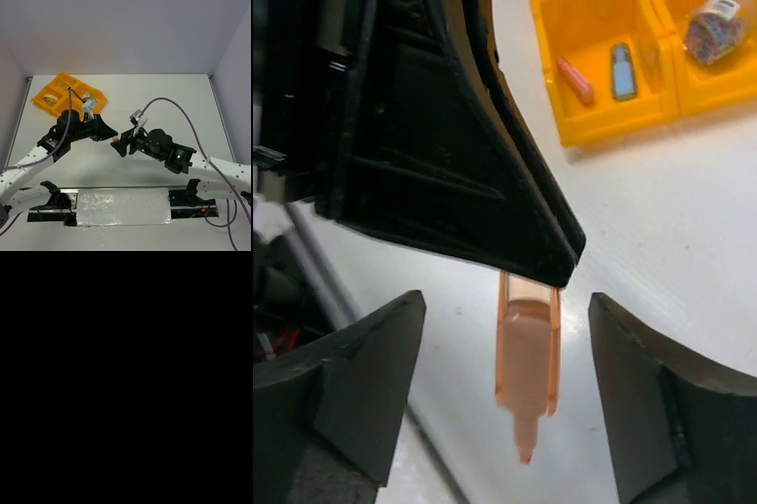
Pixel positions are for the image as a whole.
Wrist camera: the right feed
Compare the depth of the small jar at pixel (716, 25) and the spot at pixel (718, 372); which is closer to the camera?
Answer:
the spot at pixel (718, 372)
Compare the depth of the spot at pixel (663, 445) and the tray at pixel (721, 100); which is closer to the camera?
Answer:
the spot at pixel (663, 445)
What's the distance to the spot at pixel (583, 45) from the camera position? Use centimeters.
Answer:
50.6 cm
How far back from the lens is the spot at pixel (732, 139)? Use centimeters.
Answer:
39.9 cm
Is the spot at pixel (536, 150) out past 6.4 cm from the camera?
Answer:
yes
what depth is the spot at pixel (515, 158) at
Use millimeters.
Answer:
130 mm
